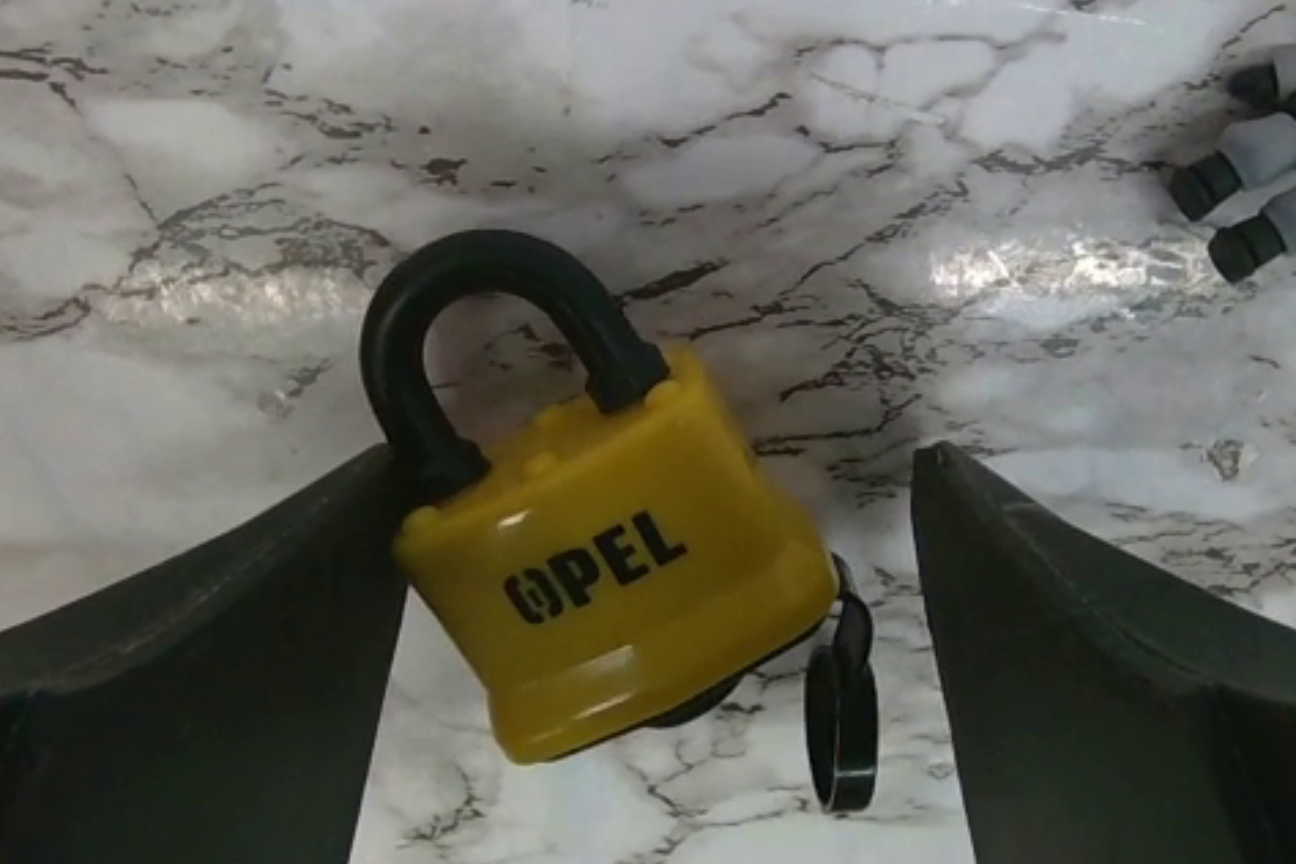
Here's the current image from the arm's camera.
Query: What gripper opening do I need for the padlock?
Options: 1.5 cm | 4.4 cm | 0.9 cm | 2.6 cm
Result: 4.4 cm
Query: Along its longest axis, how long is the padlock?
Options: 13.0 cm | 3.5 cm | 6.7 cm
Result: 6.7 cm
